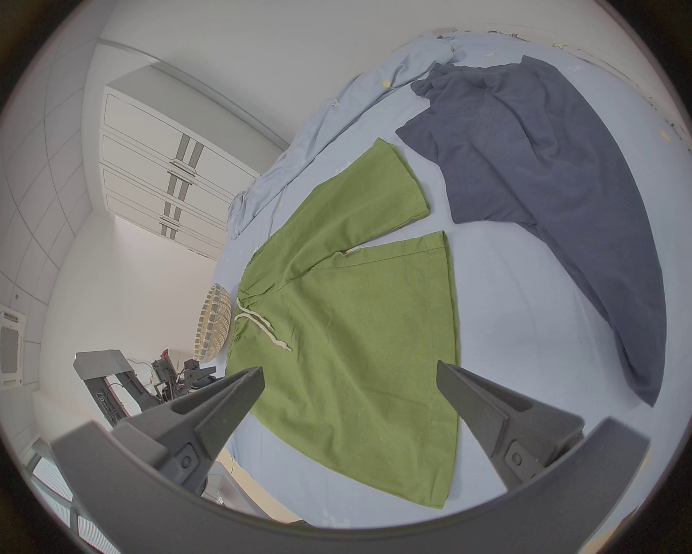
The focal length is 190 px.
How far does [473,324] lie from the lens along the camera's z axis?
142 mm

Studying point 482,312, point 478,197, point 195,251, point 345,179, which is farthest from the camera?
point 195,251

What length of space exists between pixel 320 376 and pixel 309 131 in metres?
0.797

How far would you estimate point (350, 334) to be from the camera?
0.220 metres

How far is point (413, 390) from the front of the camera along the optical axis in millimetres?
150

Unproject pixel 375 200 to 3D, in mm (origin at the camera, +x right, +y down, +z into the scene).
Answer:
(41, -106, 247)

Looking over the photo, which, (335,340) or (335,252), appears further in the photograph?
(335,252)

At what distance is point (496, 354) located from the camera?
120 mm

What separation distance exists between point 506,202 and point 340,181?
26.8 cm

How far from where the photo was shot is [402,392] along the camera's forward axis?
0.508 feet

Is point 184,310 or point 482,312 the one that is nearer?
point 482,312

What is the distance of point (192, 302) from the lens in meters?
2.759

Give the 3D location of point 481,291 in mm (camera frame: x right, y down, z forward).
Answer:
(123, 13, 146)

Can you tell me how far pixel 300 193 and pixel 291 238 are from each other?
0.231 m

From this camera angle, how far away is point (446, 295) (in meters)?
0.165

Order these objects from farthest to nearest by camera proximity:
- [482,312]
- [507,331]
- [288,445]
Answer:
1. [288,445]
2. [482,312]
3. [507,331]

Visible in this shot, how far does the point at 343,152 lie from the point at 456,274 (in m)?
0.447

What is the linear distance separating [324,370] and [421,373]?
12.4 centimetres

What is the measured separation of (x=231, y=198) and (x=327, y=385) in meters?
1.691

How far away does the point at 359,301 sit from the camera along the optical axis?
9.09 inches

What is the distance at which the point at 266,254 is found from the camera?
40.8 cm

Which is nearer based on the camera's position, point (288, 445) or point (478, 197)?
point (478, 197)

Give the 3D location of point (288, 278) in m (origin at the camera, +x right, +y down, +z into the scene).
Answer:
(-0.101, 0.003, 0.326)
